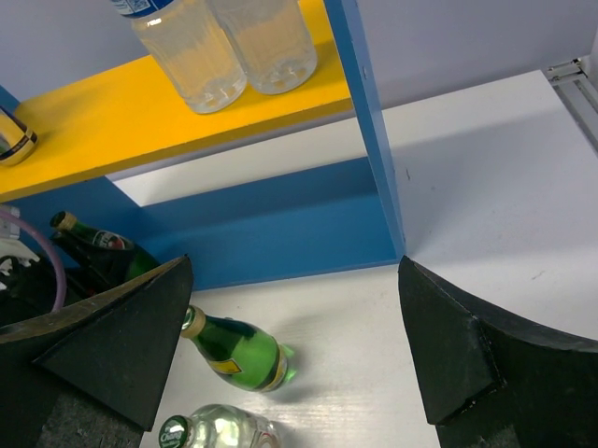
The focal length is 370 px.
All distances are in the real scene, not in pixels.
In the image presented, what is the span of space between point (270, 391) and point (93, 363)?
0.406 m

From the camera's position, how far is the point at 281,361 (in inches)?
17.12

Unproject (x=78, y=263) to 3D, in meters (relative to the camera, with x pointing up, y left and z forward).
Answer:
(-0.053, 0.292, 0.466)

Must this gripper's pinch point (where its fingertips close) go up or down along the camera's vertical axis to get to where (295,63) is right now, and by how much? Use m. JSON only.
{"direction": "up", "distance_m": 0.148}

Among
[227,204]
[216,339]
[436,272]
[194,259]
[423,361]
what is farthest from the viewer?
[227,204]

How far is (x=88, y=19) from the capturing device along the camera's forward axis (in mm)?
551

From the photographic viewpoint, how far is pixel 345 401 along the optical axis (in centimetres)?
41.5

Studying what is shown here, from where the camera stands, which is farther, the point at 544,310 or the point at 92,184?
the point at 92,184

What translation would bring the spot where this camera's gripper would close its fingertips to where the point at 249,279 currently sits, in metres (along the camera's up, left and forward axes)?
(-0.066, 0.078, 0.393)

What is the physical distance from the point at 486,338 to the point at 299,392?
0.407 meters

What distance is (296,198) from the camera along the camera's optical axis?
601 mm

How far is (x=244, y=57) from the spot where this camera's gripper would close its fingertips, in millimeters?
213

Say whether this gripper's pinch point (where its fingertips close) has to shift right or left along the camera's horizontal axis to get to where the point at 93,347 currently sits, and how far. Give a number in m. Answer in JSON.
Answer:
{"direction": "left", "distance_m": 0.044}

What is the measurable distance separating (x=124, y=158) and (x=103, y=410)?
0.988 feet

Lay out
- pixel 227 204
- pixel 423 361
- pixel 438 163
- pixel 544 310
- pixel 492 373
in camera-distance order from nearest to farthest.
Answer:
pixel 492 373
pixel 423 361
pixel 544 310
pixel 438 163
pixel 227 204

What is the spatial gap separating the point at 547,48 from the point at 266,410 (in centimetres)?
68.9

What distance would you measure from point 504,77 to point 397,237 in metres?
0.406

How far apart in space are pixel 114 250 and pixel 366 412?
385mm

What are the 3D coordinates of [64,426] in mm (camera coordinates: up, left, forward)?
(-43, 50, 76)

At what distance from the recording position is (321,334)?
469mm

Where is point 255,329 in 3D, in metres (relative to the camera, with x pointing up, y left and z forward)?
(-0.119, 0.056, 0.403)

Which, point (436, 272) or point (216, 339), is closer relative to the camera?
point (216, 339)

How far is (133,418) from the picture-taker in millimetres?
102

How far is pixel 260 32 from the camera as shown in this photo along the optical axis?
0.891ft

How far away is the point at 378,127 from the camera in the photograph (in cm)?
35.0

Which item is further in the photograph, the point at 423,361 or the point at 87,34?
the point at 87,34

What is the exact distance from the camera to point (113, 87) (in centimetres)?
43.8
